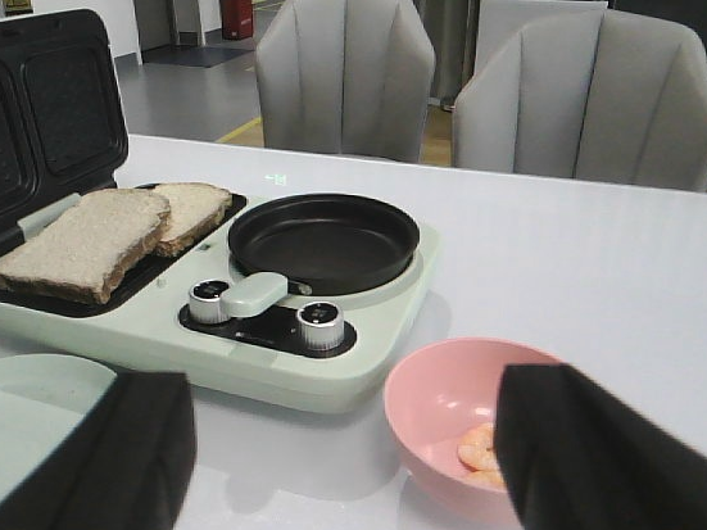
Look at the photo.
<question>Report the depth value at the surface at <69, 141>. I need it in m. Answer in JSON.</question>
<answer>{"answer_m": 0.617}</answer>
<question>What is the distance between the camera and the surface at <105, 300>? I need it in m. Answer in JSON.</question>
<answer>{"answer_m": 0.469}</answer>
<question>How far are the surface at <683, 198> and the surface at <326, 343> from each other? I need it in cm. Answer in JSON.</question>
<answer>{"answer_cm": 59.7}</answer>
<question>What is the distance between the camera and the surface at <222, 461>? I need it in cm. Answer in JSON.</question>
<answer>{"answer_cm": 41.7}</answer>
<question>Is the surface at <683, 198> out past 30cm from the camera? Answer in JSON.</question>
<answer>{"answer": true}</answer>
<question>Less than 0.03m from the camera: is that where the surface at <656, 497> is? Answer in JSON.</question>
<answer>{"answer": false}</answer>
